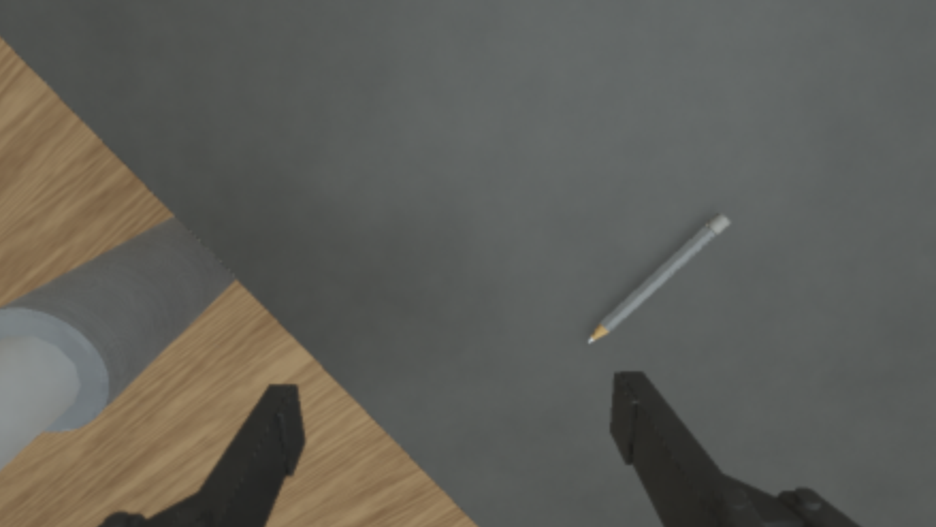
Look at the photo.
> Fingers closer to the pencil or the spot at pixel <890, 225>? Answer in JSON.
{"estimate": "pencil"}
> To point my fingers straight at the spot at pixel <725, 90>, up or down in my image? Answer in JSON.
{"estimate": "up"}
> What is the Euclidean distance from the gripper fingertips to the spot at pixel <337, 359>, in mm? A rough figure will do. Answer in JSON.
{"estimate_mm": 194}
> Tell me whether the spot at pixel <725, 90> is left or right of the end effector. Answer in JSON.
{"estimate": "right"}
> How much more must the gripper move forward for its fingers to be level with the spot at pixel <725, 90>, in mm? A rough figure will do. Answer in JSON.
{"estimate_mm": 157}
